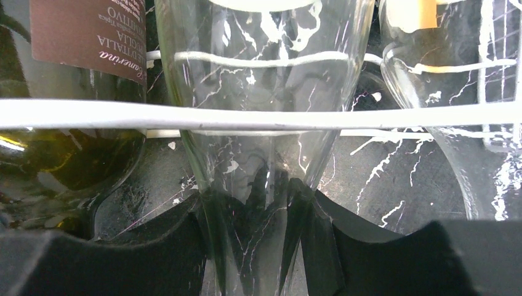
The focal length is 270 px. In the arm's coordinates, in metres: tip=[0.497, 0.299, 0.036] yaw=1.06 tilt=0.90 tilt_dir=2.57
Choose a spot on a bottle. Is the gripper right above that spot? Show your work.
Bottle: at (73, 49)
Where the gripper would land: (258, 184)
Offset right in the image ≈ -0.061 m
Offset up in the image ≈ 0.048 m
Image right, in the arm's axes = (cos(yaw), sin(yaw)) = (cos(1.06), sin(1.06)) = (0.489, 0.872)
Image up, in the arm's axes = (-sin(yaw), cos(yaw)) = (-0.872, 0.489)
Move = offset right × image right + offset up × image up = -0.061 × (0.489, 0.872) + 0.048 × (-0.872, 0.489) = (-0.072, -0.030) m
Target = tip + move = (0.497, 0.299) + (-0.072, -0.030) = (0.425, 0.269) m
Length of the move = √((-0.072)² + (-0.030)²) = 0.078 m
Lined up (within 0.02 m)? 0.078 ≥ 0.02, so no
